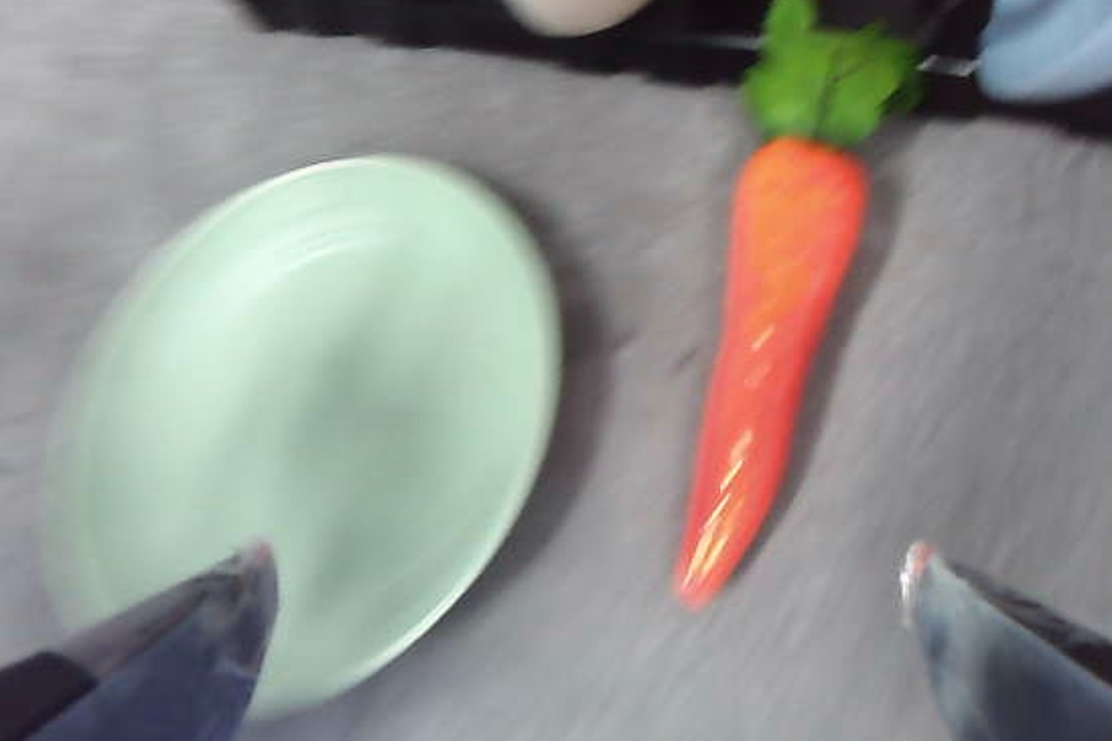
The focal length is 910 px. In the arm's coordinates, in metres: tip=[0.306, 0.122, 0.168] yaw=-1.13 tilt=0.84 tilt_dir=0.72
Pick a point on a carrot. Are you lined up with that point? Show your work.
Carrot: pixel (822, 86)
Going straight down, the gripper lands at: (749, 691)
Gap right in the image ~ 0.040 m
Gap up in the image ~ 0.168 m
Image right, in the arm's axes = (cos(yaw), sin(yaw)) = (cos(-1.13), sin(-1.13)) = (0.427, -0.904)
Image up, in the arm's axes = (-sin(yaw), cos(yaw)) = (0.904, 0.427)
Move = gap right * image right + gap up * image up = 0.040 * (0.427, -0.904) + 0.168 * (0.904, 0.427) = (0.169, 0.036) m
New position = tip + move = (0.306, 0.122) + (0.169, 0.036) = (0.475, 0.158) m
Distance to move = sqrt(0.169**2 + 0.036**2) = 0.173 m
Lined up (within 0.02 m)? 0.173 >= 0.02, so no
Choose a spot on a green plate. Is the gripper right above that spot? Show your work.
Green plate: pixel (323, 380)
Going straight down, the gripper lands at: (749, 691)
Gap right in the image ~ -0.156 m
Gap up in the image ~ 0.119 m
Image right, in the arm's axes = (cos(yaw), sin(yaw)) = (cos(-1.13), sin(-1.13)) = (0.427, -0.904)
Image up, in the arm's axes = (-sin(yaw), cos(yaw)) = (0.904, 0.427)
Move = gap right * image right + gap up * image up = -0.156 * (0.427, -0.904) + 0.119 * (0.904, 0.427) = (0.041, 0.192) m
New position = tip + move = (0.306, 0.122) + (0.041, 0.192) = (0.347, 0.314) m
Distance to move = sqrt(0.041**2 + 0.192**2) = 0.196 m
Lined up (within 0.02 m)? 0.196 >= 0.02, so no
